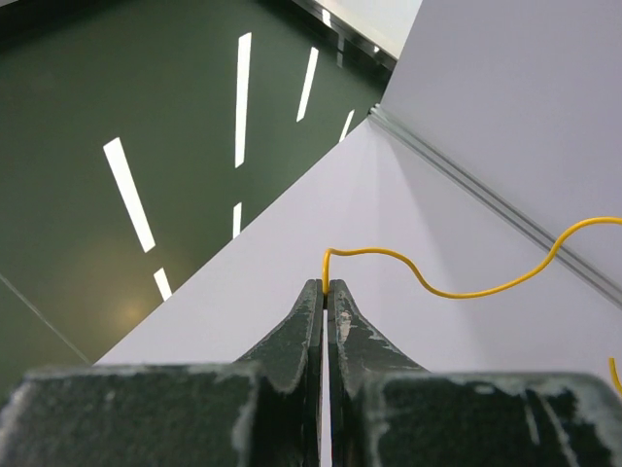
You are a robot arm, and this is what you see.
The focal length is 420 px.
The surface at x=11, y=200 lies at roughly 39 in from the camera.
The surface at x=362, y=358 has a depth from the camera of 3 in.
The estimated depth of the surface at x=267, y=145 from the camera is 59 in.
